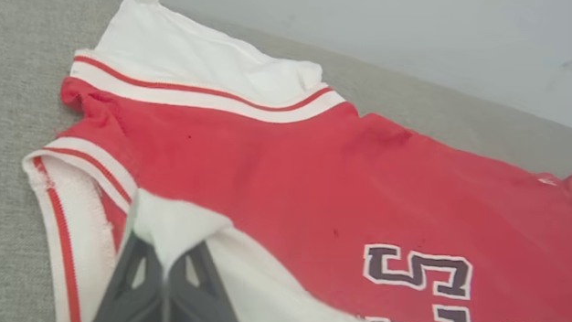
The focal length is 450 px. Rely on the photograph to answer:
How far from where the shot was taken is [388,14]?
0.59 metres

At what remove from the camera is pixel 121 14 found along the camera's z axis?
10.98 inches

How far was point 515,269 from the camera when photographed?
0.29 metres

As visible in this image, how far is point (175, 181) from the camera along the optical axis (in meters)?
0.19

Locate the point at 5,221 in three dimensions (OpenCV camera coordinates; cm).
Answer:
(-10.0, 2.1, 14.4)

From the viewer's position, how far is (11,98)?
0.18 metres

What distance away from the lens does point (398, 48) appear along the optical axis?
64.0 cm

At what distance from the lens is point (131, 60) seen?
0.23 m

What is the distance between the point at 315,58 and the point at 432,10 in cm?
29.1

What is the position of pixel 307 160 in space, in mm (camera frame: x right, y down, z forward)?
(11, 0, 254)

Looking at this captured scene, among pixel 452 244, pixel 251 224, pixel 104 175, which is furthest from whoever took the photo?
pixel 452 244

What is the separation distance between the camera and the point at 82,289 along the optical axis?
0.14 m

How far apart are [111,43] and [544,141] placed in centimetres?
44.7

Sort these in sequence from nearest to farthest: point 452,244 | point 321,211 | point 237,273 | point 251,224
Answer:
point 237,273 < point 251,224 < point 321,211 < point 452,244

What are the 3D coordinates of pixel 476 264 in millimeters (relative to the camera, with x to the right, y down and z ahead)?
(104, 58, 273)

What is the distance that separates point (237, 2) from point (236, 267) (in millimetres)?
455

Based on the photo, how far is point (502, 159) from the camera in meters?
0.41

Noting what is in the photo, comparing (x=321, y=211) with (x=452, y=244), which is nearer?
(x=321, y=211)

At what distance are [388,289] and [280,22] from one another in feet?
1.31

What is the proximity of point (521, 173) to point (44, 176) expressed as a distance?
0.35 m

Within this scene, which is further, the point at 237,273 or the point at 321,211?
the point at 321,211

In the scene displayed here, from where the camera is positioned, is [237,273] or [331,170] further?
[331,170]

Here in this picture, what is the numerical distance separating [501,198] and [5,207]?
0.31 m
